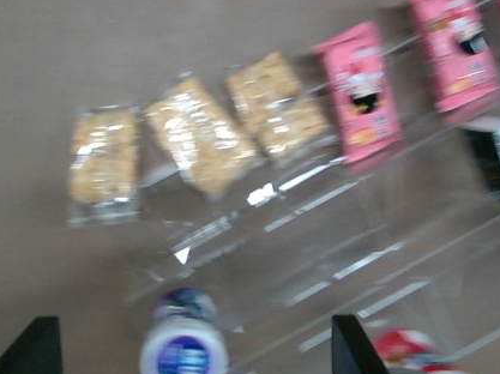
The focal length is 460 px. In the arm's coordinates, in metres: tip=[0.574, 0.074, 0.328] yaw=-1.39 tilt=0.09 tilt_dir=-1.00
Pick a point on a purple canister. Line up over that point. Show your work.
Purple canister: at (184, 360)
Spot straight below the gripper: (196, 188)
Gap right in the picture ~ -0.012 m
Gap up in the picture ~ -0.106 m
Picture right, in the arm's axes = (cos(yaw), sin(yaw)) = (cos(-1.39), sin(-1.39)) = (0.180, -0.984)
Picture up, in the arm's axes = (-sin(yaw), cos(yaw)) = (0.984, 0.180)
Move = gap right * picture right + gap up * picture up = -0.012 * (0.180, -0.984) + (-0.106) * (0.984, 0.180) = (-0.106, -0.007) m
Target = tip + move = (0.574, 0.074) + (-0.106, -0.007) = (0.468, 0.067) m
Distance to move = sqrt((-0.106)**2 + (-0.007)**2) = 0.106 m
Already lined up (within 0.02 m)? 0.106 >= 0.02, so no
